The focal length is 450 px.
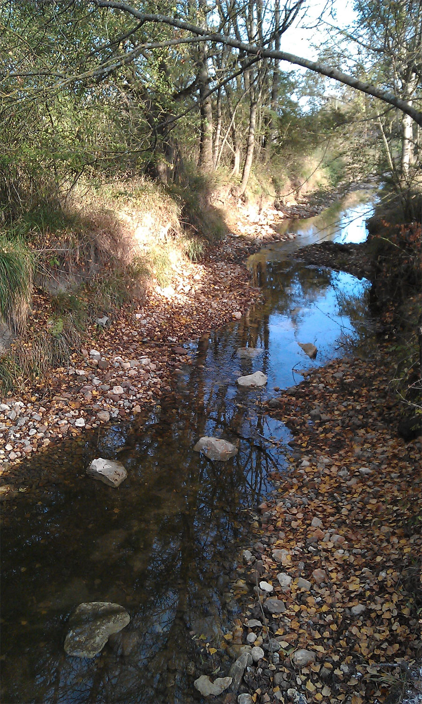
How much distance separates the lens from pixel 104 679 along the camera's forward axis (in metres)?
3.13

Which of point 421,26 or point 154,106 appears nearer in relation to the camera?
point 421,26

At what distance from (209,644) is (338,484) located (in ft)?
6.97

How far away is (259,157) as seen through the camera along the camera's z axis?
874 inches

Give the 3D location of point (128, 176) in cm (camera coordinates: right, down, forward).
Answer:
(-174, -370, 954)

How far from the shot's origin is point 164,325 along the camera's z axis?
29.1ft

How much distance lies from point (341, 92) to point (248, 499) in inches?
369

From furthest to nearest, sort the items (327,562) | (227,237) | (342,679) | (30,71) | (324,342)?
(227,237) → (324,342) → (30,71) → (327,562) → (342,679)

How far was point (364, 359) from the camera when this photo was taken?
7.33 m

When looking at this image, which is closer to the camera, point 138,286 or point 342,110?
point 138,286

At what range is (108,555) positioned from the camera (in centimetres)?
409

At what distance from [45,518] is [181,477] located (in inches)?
58.1

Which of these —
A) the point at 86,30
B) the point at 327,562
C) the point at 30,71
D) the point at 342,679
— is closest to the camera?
the point at 342,679

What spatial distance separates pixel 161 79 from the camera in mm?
8578

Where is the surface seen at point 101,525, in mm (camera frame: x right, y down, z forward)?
(-1062, 1690, 4422)

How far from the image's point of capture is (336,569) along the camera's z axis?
12.4ft

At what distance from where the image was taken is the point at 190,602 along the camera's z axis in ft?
12.0

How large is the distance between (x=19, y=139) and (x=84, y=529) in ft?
17.6

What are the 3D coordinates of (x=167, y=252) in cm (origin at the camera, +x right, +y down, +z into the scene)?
(-104, -237, 1084)

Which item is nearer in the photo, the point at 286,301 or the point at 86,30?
the point at 86,30

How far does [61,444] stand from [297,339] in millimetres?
4978

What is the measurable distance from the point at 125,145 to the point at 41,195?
2.07 m

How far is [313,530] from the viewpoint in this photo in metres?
4.24
